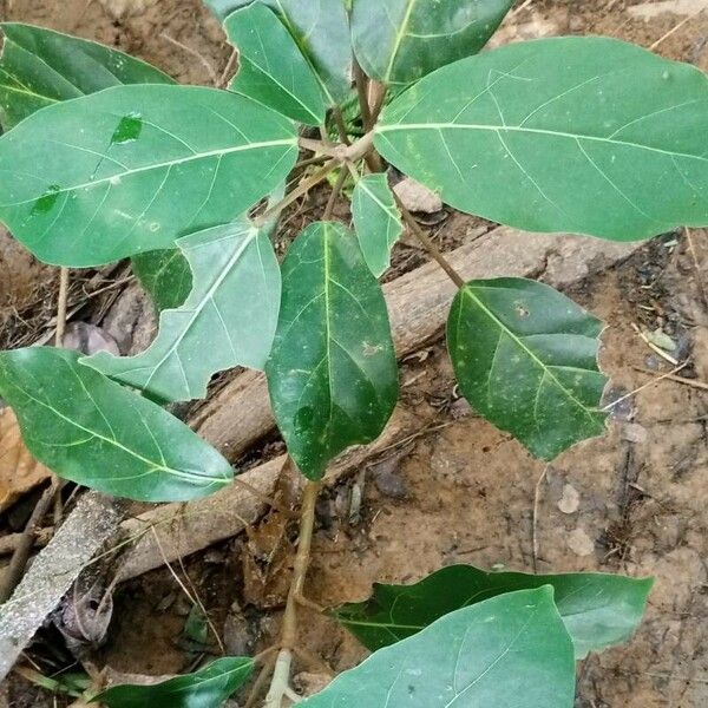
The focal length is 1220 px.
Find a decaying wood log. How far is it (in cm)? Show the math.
Position in the image: (420, 315)
Opposite edges: (197, 428), (640, 244)
Size in pixels = √((640 - 197)² + (428 - 244)²) = 480 px
Actual size ≈ 39.9 cm
Distance = focal length × actual size / size in pixels = 1220 × 39.9 / 480 = 101.4 cm
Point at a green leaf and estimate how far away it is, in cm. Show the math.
Position in the image: (471, 584)
Opposite edges: (334, 613), (646, 601)
Size in pixels = √((646 - 334)² + (613 - 601)²) = 312 px
Actual size ≈ 20.4 cm
Distance = focal length × actual size / size in pixels = 1220 × 20.4 / 312 = 79.8 cm
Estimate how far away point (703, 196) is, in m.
0.656
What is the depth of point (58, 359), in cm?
77.1
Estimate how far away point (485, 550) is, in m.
0.995
